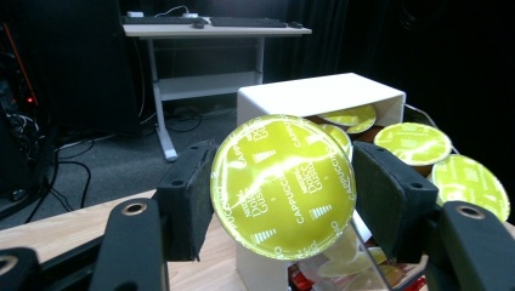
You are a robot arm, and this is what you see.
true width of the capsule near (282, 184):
0.048 meters
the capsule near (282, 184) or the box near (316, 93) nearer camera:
the capsule
